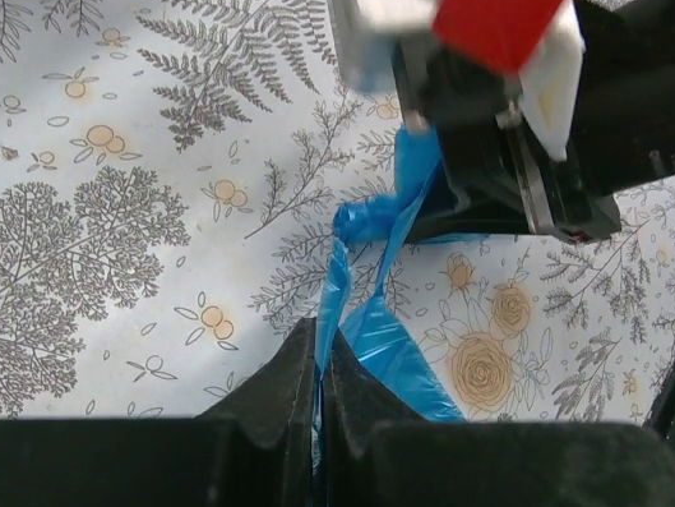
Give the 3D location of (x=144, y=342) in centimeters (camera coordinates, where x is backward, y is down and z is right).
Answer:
(-21.0, 3.8, -8.2)

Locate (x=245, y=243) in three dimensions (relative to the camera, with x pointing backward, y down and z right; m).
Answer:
(-0.238, -0.005, -0.044)

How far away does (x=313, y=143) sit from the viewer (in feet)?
0.867

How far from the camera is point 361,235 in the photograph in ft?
0.827

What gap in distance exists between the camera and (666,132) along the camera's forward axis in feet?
0.486

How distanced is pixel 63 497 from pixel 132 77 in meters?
0.243

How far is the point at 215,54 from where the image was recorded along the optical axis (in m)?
0.256

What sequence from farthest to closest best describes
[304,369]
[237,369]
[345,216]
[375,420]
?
[345,216] → [237,369] → [304,369] → [375,420]

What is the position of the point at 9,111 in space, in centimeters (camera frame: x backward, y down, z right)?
(-21.2, -6.1, -14.1)

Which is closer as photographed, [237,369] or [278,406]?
[278,406]

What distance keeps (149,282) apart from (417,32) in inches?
6.47

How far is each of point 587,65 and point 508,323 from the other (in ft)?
0.534

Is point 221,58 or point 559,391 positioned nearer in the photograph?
point 221,58

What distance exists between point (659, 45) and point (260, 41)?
0.187 m

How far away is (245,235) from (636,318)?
0.838ft

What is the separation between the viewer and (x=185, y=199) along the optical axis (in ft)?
0.761

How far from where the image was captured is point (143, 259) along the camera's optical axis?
21.8 cm

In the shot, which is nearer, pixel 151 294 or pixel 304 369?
pixel 304 369

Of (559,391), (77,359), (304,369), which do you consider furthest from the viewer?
(559,391)

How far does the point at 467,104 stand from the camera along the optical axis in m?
0.110

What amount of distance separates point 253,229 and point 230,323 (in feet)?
0.153

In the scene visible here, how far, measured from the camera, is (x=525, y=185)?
0.148 meters

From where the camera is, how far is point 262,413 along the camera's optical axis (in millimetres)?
79
